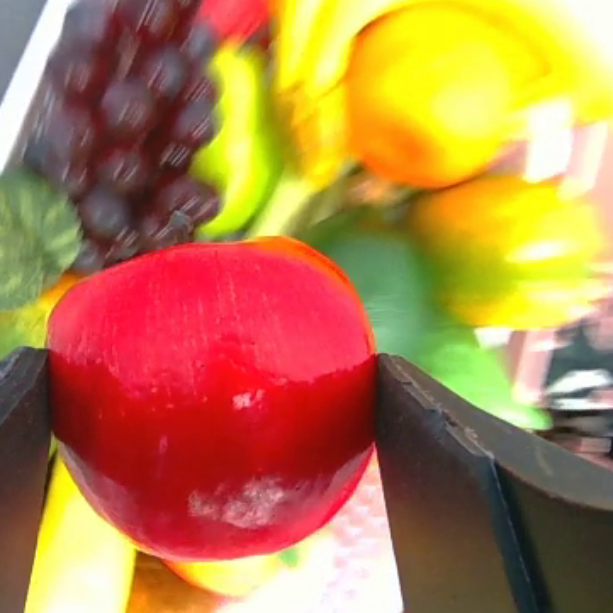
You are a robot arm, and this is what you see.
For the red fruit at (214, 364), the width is 0.066 m.
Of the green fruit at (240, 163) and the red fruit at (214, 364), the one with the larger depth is the green fruit.
